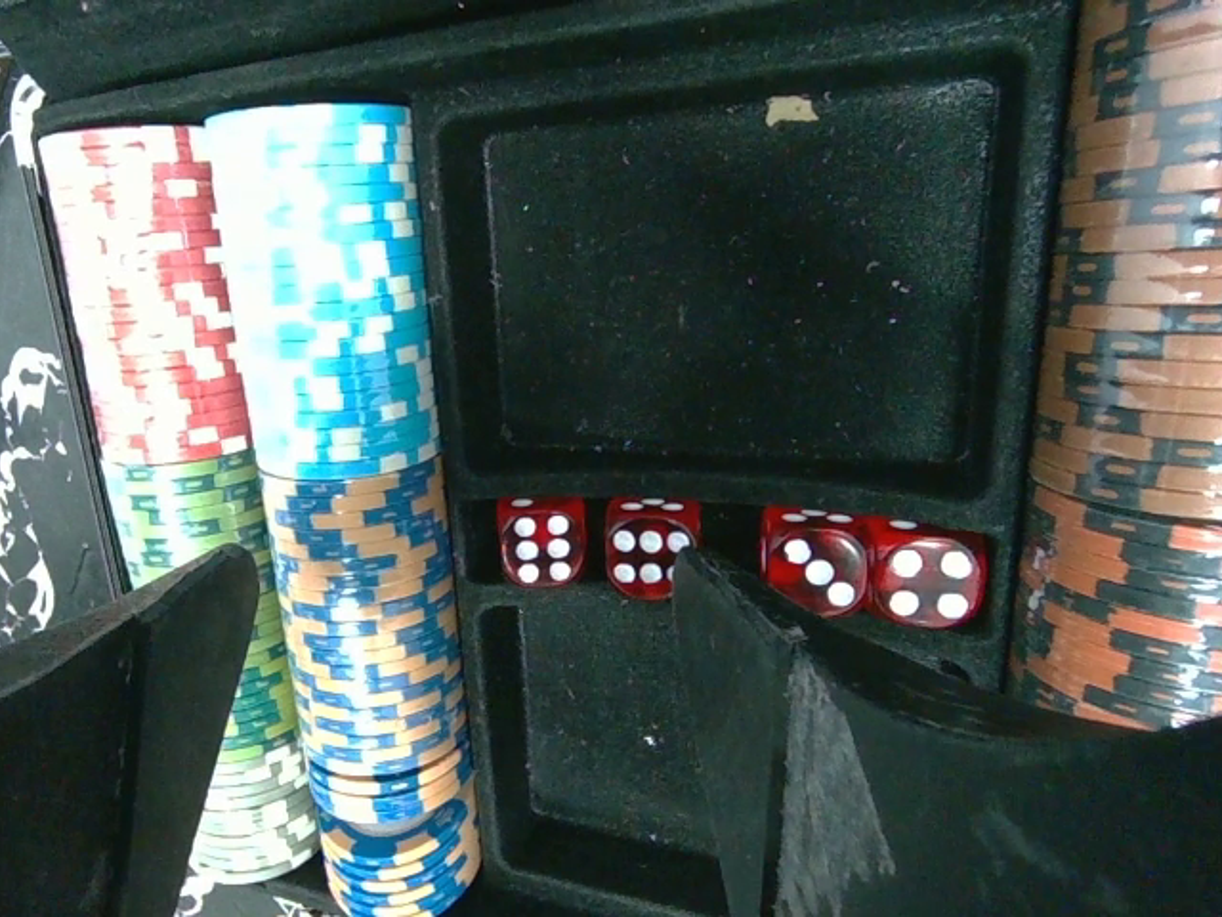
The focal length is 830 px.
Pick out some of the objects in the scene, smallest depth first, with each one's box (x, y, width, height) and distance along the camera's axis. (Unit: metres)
1. red dice: [867, 518, 120, 111], 0.139 m
2. blue poker chip: [204, 101, 207, 35], 0.141 m
3. blue poker chip: [210, 136, 204, 34], 0.144 m
4. blue poker chip: [225, 170, 193, 46], 0.144 m
5. red dice: [760, 506, 109, 111], 0.146 m
6. blue poker chip: [216, 235, 208, 34], 0.147 m
7. blue poker chip: [220, 216, 202, 34], 0.148 m
8. blue poker chip: [220, 254, 204, 36], 0.148 m
9. blue poker chip: [225, 271, 201, 44], 0.151 m
10. blue poker chip: [242, 359, 191, 40], 0.155 m
11. black poker chip tray: [0, 0, 1075, 915], 0.155 m
12. blue poker chip: [239, 325, 191, 36], 0.156 m
13. blue poker chip: [254, 380, 183, 46], 0.156 m
14. red dice: [605, 497, 96, 103], 0.158 m
15. blue poker chip: [246, 340, 186, 38], 0.160 m
16. red dice: [496, 497, 92, 91], 0.168 m
17. red poker chip: [90, 374, 154, 29], 0.173 m

